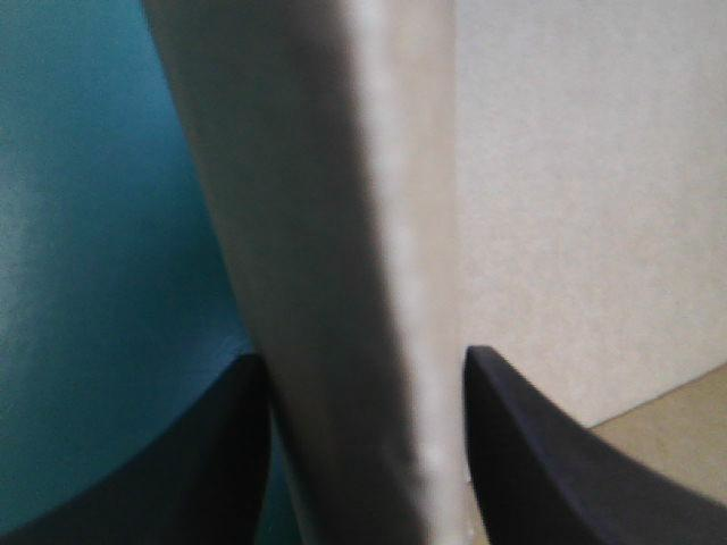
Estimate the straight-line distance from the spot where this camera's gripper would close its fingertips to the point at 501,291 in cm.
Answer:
15.6

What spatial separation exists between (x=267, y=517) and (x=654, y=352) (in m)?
0.205

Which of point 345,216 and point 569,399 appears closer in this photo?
point 345,216

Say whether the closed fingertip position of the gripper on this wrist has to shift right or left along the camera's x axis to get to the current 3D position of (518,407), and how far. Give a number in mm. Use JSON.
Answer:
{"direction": "right", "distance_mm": 24}

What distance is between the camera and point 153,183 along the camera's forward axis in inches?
8.79

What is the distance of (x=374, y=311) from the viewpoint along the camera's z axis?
95 millimetres

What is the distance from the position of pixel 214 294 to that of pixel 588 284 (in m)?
0.177

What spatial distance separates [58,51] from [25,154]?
0.041 m

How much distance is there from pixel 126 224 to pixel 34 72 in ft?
0.210

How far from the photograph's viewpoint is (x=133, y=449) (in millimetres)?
229

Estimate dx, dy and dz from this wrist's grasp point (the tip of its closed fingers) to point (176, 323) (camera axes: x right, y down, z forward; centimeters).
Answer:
(-7.6, 0.0, 10.9)

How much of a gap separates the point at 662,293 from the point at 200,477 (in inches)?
10.81

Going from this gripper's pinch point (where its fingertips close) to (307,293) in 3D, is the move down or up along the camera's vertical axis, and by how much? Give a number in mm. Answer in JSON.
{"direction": "up", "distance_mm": 23}

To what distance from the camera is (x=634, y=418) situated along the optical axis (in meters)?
0.287

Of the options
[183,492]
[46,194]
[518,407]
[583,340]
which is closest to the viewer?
[183,492]

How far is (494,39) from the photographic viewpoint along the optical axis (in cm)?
24.6

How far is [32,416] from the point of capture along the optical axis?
0.219 m

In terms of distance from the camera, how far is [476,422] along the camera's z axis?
10.6cm

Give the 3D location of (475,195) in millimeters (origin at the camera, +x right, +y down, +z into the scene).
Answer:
(52, -22, 252)

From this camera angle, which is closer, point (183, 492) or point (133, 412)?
point (183, 492)

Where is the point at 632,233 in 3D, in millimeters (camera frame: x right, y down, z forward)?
(134, -6, 278)

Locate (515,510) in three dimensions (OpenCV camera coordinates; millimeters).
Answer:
(24, 41, 86)

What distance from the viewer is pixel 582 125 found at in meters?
0.265

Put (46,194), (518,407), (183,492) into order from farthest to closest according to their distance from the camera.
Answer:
1. (46,194)
2. (518,407)
3. (183,492)

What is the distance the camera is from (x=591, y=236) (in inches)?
10.73

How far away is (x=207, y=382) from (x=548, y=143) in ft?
0.606

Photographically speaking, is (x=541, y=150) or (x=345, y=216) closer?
(x=345, y=216)
